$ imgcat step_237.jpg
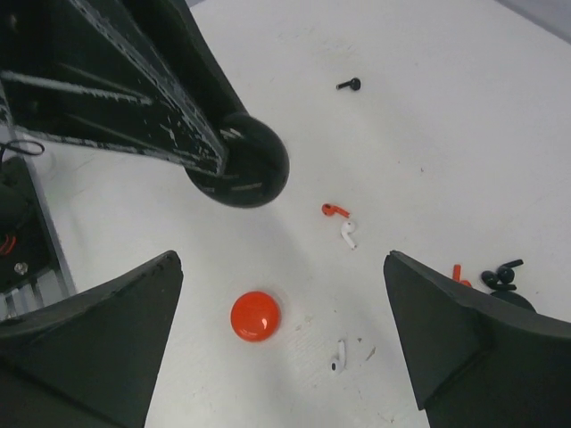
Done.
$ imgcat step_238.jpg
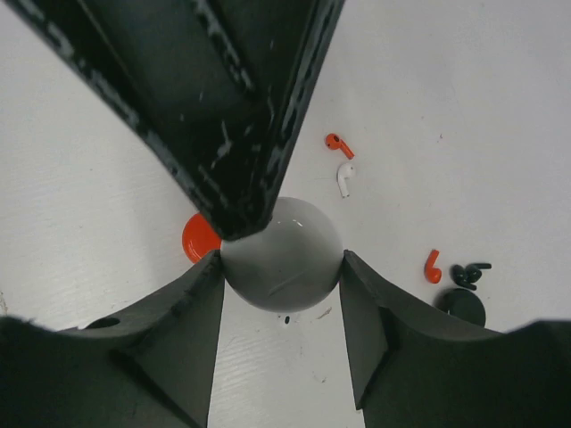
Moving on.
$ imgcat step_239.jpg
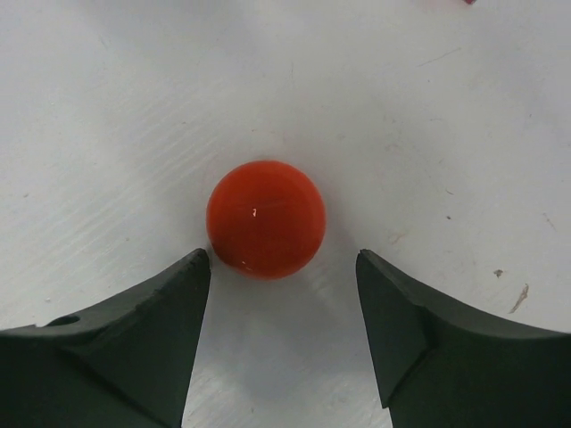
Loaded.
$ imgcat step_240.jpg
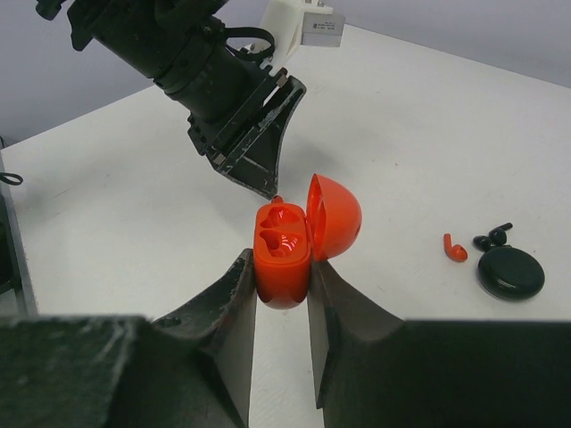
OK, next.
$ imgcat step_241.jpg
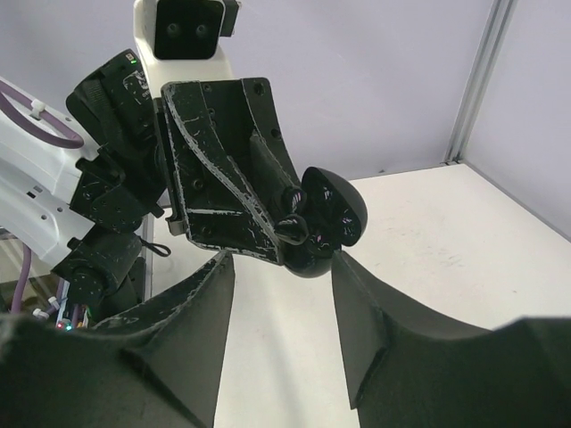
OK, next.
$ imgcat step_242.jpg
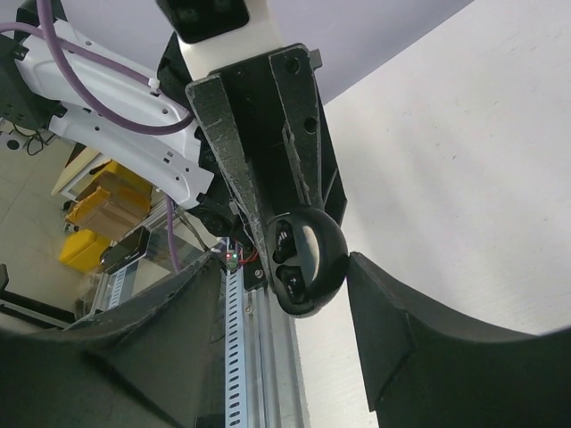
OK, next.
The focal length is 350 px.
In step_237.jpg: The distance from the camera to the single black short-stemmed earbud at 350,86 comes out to 47 centimetres.
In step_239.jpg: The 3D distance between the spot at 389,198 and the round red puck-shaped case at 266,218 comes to 6 centimetres.
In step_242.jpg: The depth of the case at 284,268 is 16 centimetres.
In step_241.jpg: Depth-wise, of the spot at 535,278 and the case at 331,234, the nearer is the case at 331,234.
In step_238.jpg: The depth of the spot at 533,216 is 37 centimetres.
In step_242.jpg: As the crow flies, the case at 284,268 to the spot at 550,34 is 52 centimetres.
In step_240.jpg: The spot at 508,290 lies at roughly 28 centimetres from the camera.
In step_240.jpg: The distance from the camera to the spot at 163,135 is 54 centimetres.
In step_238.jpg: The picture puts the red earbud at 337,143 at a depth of 32 centimetres.
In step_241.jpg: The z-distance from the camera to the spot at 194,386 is 8 centimetres.
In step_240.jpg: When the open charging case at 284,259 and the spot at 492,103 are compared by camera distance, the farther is the spot at 492,103.
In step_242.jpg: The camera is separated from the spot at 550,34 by 45 centimetres.
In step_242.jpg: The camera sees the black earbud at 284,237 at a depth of 16 centimetres.
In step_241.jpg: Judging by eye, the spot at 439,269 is 55 centimetres from the camera.
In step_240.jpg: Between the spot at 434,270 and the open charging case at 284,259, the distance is 24 centimetres.
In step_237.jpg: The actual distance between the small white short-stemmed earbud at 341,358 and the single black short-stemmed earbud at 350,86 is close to 35 centimetres.
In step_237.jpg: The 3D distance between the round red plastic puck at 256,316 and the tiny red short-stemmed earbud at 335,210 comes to 14 centimetres.
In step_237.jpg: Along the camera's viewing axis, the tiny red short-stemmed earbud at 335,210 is 39 centimetres out.
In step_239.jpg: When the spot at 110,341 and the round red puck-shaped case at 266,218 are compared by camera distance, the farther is the round red puck-shaped case at 266,218.
